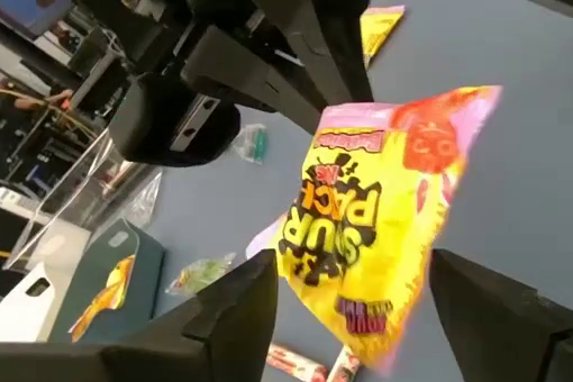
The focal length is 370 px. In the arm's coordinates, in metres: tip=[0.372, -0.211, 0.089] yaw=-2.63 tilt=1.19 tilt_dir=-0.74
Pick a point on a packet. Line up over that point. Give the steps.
Packet: at (380, 225)
Spot straight below the gripper: (359, 269)
Gap right in the picture ≈ 0.015 m
Gap up in the picture ≈ 0.001 m
Picture right, in the arm's axes = (cos(yaw), sin(yaw)) = (cos(-2.63), sin(-2.63)) = (-0.872, -0.490)
Picture up, in the arm's axes = (-sin(yaw), cos(yaw)) = (0.490, -0.872)
Move = gap right * picture right + gap up * picture up = 0.015 * (-0.872, -0.490) + 0.001 * (0.490, -0.872) = (-0.013, -0.008) m
New position = tip + move = (0.372, -0.211) + (-0.013, -0.008) = (0.359, -0.219) m
Length of the move = sqrt((-0.013)^2 + (-0.008)^2) = 0.015 m
Lined up already (within 0.02 m)? 0.015 < 0.02, so yes
